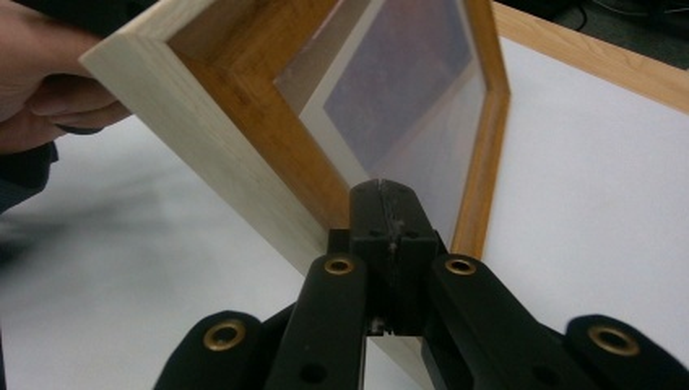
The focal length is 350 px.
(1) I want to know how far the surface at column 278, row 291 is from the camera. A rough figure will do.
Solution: I'd estimate 0.23 meters.
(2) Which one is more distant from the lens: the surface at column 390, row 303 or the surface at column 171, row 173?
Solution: My answer is the surface at column 171, row 173.
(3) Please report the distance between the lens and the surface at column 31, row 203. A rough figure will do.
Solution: Estimated at 0.30 meters.
